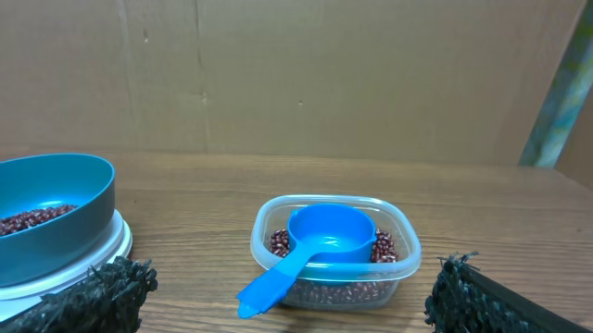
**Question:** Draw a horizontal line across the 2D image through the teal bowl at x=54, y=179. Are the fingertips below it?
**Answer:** yes

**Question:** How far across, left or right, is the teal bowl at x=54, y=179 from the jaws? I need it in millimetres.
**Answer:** 294 millimetres left

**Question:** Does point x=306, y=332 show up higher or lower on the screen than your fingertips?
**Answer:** lower

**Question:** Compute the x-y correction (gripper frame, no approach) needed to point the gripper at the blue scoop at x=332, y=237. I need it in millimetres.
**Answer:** 42 millimetres right, 144 millimetres down

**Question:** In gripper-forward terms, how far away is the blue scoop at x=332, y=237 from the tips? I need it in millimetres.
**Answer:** around 203 millimetres

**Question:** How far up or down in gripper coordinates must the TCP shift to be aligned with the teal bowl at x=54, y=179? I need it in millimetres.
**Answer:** 96 millimetres down

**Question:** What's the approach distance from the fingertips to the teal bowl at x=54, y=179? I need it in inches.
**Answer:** around 9.8 inches

